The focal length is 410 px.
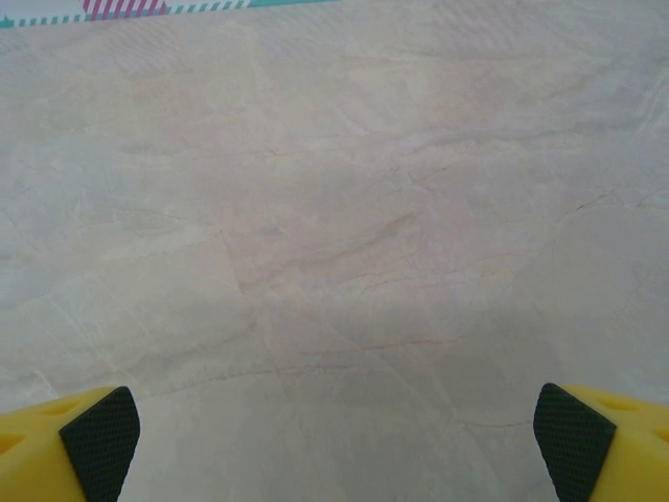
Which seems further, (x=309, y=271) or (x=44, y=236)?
(x=44, y=236)

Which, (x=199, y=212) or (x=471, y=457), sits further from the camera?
(x=199, y=212)

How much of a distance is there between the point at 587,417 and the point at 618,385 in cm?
10.2

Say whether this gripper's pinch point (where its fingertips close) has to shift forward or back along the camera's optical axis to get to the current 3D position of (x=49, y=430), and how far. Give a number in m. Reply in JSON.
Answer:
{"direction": "back", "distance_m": 0.023}

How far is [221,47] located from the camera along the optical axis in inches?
12.91

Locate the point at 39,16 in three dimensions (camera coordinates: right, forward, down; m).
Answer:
(-0.293, 0.411, -0.238)

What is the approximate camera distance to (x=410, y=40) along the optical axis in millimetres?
304

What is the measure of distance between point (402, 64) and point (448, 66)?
0.031 m

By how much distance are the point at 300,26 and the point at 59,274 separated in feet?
0.845

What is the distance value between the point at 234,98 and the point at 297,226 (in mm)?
128

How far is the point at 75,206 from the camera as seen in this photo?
0.242 m

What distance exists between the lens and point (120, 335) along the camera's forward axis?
189mm

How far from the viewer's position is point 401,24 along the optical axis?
318 millimetres

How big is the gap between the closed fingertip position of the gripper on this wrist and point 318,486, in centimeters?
7.2

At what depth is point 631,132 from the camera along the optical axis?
0.743 ft

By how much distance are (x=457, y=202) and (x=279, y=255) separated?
0.095 m

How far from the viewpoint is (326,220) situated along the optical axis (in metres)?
0.215

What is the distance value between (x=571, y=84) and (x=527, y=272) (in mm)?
149

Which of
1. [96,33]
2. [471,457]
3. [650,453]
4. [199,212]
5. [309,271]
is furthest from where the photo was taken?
[96,33]

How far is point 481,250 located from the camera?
7.63 inches

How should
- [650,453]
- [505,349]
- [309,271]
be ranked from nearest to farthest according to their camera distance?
[650,453] < [505,349] < [309,271]

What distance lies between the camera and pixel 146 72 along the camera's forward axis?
31.9 cm

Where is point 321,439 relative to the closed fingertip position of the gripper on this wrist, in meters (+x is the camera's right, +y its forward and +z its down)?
(-0.005, 0.061, 0.036)

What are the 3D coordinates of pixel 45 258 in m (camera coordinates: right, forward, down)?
(-0.154, 0.221, 0.003)

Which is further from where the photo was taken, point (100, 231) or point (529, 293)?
point (100, 231)

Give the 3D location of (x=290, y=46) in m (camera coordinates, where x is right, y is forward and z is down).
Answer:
(-0.031, 0.317, -0.160)

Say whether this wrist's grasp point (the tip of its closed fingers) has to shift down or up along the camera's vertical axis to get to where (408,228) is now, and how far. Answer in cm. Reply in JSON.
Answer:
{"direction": "up", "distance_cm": 4.7}
